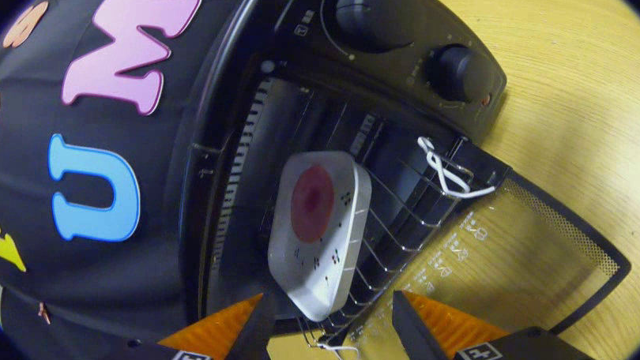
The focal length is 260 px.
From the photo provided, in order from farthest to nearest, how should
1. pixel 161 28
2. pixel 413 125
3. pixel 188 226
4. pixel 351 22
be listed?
1. pixel 161 28
2. pixel 413 125
3. pixel 188 226
4. pixel 351 22

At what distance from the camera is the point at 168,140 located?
570 mm

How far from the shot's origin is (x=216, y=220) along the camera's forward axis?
122 mm

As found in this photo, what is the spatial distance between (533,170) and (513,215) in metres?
0.043

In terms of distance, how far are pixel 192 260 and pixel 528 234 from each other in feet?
0.733

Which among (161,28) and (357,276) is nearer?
(357,276)

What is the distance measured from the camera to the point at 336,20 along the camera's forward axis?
0.292 ft

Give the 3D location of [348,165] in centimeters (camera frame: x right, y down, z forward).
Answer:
(2.1, -1.3, 19.4)

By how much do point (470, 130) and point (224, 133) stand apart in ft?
0.513

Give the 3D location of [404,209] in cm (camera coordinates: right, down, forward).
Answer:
(6.5, 2.6, 19.3)

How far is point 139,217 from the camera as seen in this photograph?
23.75 inches

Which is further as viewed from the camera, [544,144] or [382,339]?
[382,339]

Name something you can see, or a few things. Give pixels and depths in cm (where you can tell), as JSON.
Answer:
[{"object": "wire rack", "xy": [409, 212]}, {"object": "toaster oven", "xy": [294, 34], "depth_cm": 8.9}, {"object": "white square plate", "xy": [319, 232], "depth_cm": 22.1}, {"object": "wooden table", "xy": [578, 94]}]

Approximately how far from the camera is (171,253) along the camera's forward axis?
0.678 m

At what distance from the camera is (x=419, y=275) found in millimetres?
216

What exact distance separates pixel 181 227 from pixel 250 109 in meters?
0.076

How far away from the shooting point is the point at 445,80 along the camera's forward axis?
0.117 meters

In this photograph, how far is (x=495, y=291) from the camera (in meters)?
0.146
